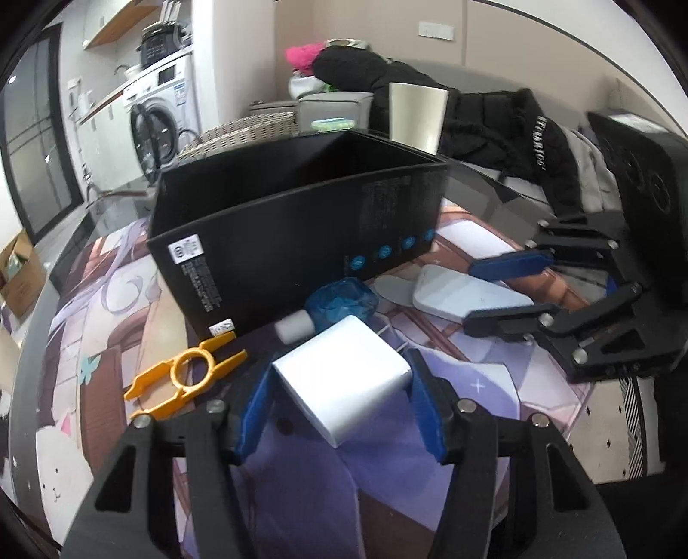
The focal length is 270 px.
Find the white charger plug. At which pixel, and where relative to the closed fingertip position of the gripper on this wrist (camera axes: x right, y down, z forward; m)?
(339,389), offset (-0.001, 0.003, -0.039)

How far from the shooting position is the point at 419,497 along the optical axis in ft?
0.261

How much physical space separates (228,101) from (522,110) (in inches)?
46.57

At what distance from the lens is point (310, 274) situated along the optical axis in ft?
0.465

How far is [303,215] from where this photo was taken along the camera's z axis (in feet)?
0.382

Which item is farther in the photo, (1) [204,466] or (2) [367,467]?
(2) [367,467]

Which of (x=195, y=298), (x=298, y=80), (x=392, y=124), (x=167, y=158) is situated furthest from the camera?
(x=167, y=158)

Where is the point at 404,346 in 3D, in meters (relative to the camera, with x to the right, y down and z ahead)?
(0.033, 0.032, 0.136)

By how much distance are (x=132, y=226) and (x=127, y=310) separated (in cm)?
16.3

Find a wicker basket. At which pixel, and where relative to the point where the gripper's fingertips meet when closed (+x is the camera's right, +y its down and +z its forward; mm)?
(241,133), offset (-332, -539, 592)

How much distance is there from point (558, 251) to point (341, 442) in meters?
0.169

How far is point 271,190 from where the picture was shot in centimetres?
21.3

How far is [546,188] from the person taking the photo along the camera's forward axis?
1.871ft

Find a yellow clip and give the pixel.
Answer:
(185, 379)

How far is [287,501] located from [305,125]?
77.5 cm

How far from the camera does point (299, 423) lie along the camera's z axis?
10.6 centimetres

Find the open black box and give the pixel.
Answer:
(300, 240)

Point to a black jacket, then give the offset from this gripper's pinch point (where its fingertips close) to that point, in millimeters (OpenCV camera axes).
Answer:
(494, 125), offset (495, -559, 506)

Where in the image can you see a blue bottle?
(339, 301)

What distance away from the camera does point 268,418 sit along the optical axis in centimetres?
10.7

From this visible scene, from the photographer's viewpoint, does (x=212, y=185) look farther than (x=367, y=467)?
Yes

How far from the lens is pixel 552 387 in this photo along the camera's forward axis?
0.109m

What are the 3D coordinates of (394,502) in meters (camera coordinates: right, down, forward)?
(0.021, 0.087, 0.079)
